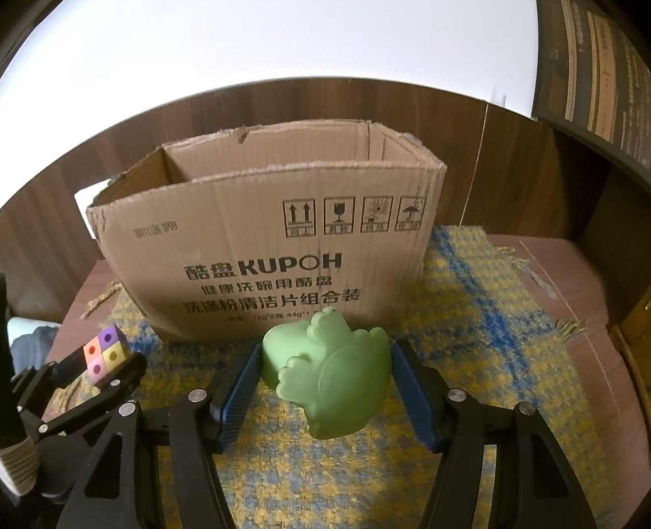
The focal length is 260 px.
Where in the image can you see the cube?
(106, 354)

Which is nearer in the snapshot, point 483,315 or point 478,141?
point 483,315

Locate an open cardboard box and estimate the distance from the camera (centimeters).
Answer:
[273, 242], 14.8 centimeters

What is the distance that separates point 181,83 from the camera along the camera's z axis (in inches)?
9.01

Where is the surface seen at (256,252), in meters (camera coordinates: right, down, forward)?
(-0.041, -0.007, 0.151)

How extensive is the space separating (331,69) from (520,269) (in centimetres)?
37.0

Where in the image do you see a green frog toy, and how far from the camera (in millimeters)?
(329, 369), 94 millimeters

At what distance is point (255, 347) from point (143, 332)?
20.2cm

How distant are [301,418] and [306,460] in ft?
0.109

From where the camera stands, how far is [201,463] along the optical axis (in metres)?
0.041

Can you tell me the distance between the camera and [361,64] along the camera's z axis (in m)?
0.244

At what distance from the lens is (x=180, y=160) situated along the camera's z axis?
23.3 cm

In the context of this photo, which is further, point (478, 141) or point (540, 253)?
point (540, 253)

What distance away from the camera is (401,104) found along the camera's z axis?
0.242 metres

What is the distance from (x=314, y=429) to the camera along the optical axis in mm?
92

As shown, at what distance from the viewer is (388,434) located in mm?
153

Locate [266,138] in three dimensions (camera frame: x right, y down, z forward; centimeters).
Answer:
(-6.0, -12.9, 23.7)

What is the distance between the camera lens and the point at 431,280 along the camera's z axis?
0.272 m

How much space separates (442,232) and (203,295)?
0.312m

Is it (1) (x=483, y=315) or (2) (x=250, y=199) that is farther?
(1) (x=483, y=315)
